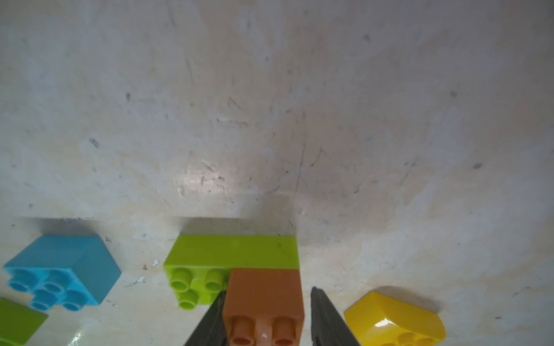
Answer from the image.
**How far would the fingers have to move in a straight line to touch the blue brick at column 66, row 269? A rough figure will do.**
0.10 m.

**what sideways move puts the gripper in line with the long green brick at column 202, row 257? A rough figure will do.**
Left: 0.03 m.

